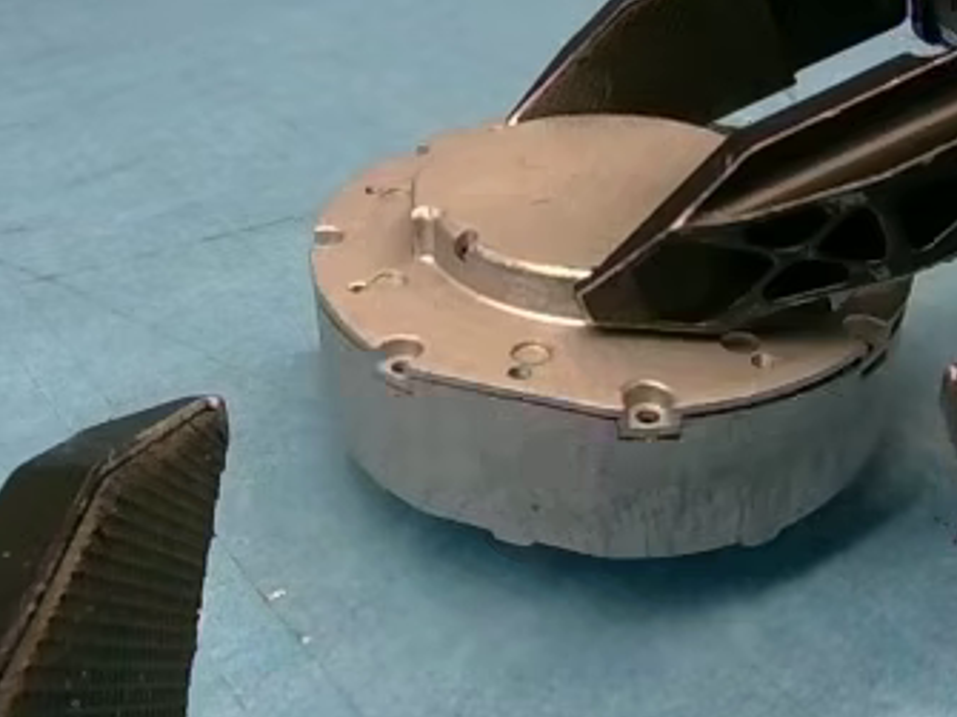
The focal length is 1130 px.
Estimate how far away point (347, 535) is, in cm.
17.7
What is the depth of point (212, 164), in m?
0.285
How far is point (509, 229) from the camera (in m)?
0.166
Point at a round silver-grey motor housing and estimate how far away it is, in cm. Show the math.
Location: (524, 424)
Edges: (321, 337), (892, 337)
Apparent span = 892 − 321 = 571 px
Real span ≈ 8.1 cm
Distance = focal length × real span ÷ apparent span = 1130 × 8.1 ÷ 571 = 16.0 cm
